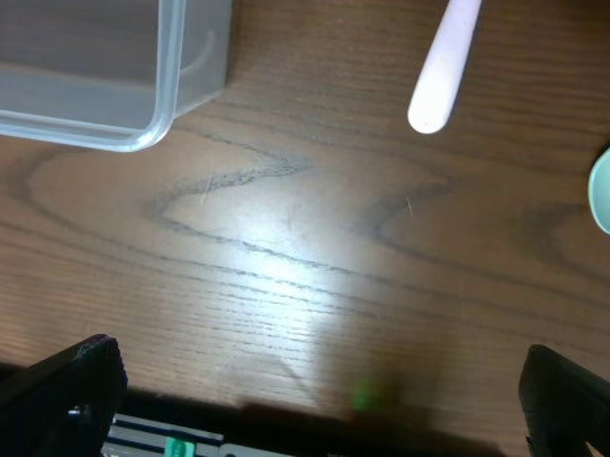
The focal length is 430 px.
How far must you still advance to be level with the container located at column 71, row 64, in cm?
19

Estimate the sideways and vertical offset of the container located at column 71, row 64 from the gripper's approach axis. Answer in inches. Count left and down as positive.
[6, -2]

